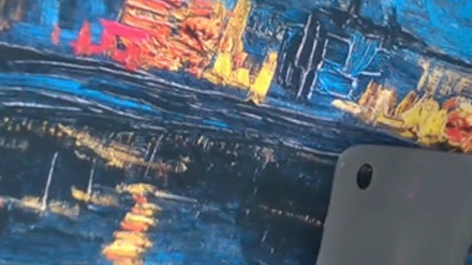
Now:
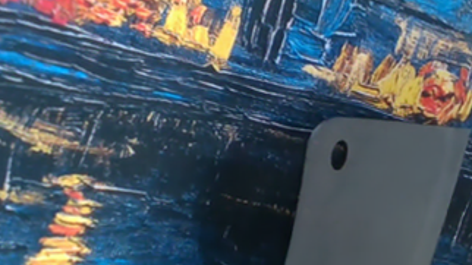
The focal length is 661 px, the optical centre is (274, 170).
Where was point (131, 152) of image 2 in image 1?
[184, 168]
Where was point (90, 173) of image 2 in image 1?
[152, 183]
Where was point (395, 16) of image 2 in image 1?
[417, 58]
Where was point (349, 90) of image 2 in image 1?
[375, 120]
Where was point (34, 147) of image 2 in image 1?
[110, 161]
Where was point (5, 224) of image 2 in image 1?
[87, 220]
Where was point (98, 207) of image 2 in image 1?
[159, 210]
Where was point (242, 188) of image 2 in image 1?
[278, 200]
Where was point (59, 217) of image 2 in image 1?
[128, 216]
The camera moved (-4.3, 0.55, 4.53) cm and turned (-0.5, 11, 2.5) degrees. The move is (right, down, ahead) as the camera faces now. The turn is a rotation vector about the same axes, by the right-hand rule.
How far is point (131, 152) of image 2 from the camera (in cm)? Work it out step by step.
Match in image 1: (184, 168)
Lens distortion: small
Corrected for the turn = (184, 168) rotated by (0.5, -11, -2.5) degrees = (49, 169)
Disparity in x = 49 - 131 = -82 px
Pixels from centre = 49 - 274 = -225 px
Depth = (focal length * move right - pixels from centre * move ahead) / disparity = (661 * (-4.3) - (-225) * 4.53) / (-82) = (-2842.3 - (-1019.25)) / (-82) = -1823.05 / (-82) = 22.2 cm
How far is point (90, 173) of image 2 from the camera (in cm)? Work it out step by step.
Match in image 1: (152, 183)
Lens distortion: small
Corrected for the turn = (152, 183) rotated by (0.5, -11, -2.5) degrees = (15, 186)
Disparity in x = 15 - 90 = -75 px
Pixels from centre = 15 - 274 = -259 px
Depth = (focal length * move right - pixels from centre * move ahead) / disparity = (661 * (-4.3) - (-259) * 4.53) / (-75) = (-2842.3 - (-1173.27)) / (-75) = -1669.03 / (-75) = 22.3 cm
